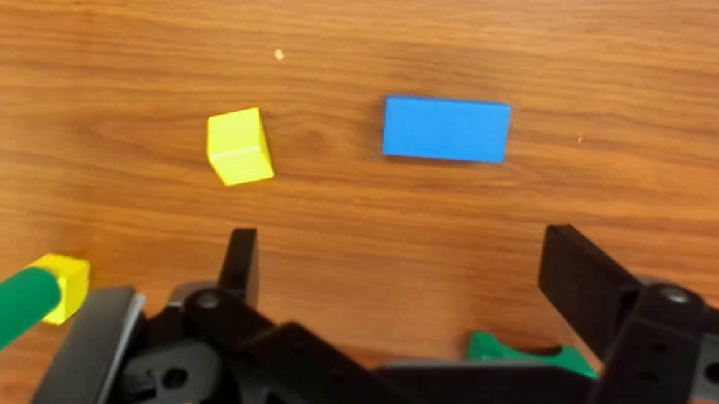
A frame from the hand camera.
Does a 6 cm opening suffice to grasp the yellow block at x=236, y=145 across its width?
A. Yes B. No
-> A. Yes
